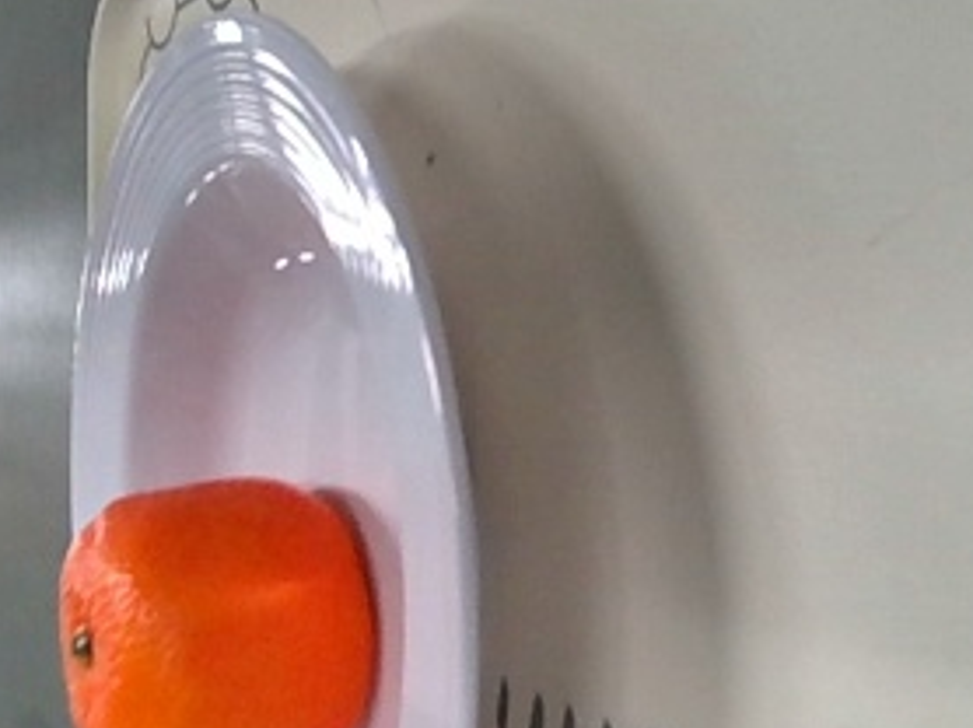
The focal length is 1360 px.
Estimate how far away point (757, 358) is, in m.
0.19
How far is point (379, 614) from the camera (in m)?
0.28
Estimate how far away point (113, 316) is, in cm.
35.8
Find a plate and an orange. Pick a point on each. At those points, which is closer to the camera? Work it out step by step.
Plate: pixel (264, 320), depth ~ 33.2 cm
Orange: pixel (225, 635), depth ~ 26.7 cm
Compare the depths: 26.7 < 33.2
Answer: orange
